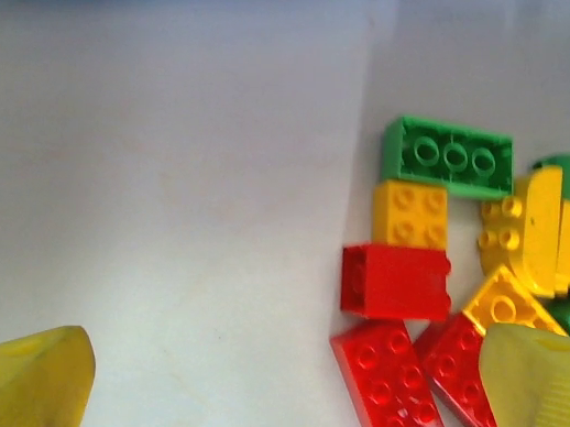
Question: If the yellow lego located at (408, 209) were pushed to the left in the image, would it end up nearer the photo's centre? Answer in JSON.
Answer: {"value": "yes"}

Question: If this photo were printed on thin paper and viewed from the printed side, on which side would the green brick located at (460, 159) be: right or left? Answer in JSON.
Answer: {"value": "right"}

